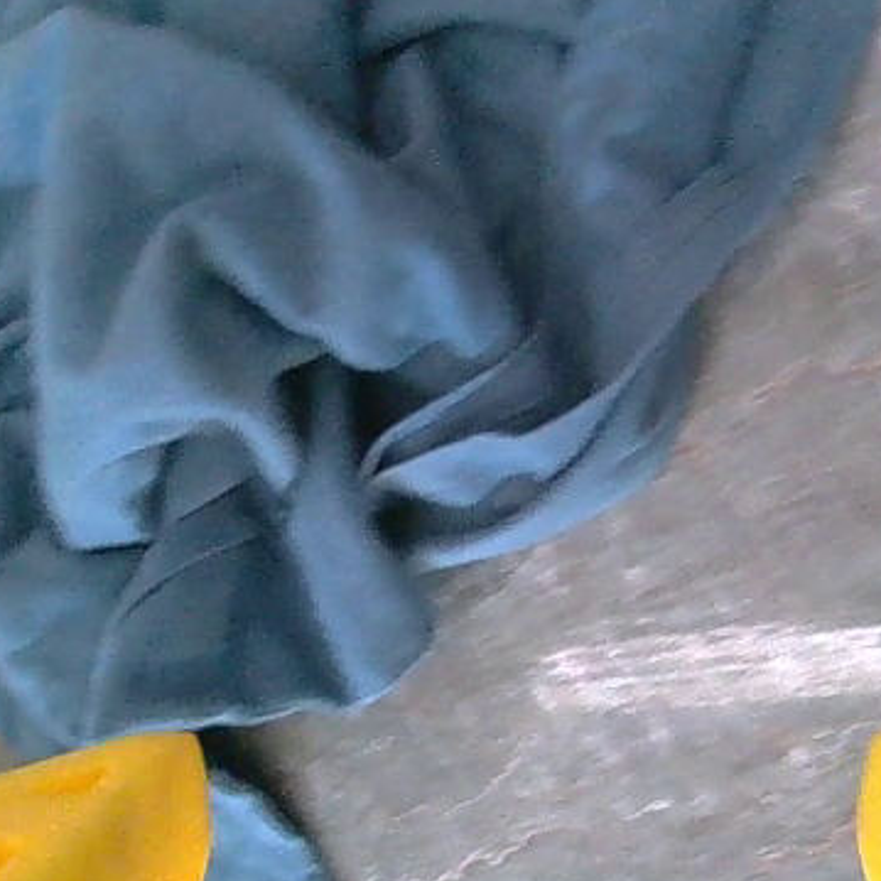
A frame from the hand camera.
1. Would the jaws have to travel up or down in the wrist-cam image to be aimed directly at the fabric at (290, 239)?
up
2. If the gripper were to line up with the fabric, would it shift left or right?
left
3. how far do I still have to push forward to be even with the fabric
around 5.0 inches
